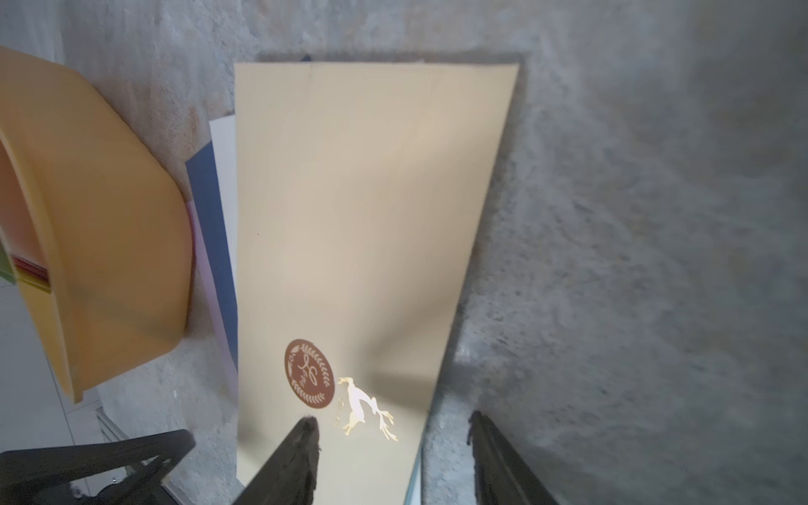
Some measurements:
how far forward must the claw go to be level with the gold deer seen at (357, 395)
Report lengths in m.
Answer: 0.022
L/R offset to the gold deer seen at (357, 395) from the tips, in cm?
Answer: left: 1.5
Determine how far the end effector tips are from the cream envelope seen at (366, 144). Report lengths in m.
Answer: 0.089
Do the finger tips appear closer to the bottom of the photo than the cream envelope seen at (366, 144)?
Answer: yes
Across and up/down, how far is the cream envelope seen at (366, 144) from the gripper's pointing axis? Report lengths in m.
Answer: left: 0.009, up: 0.080
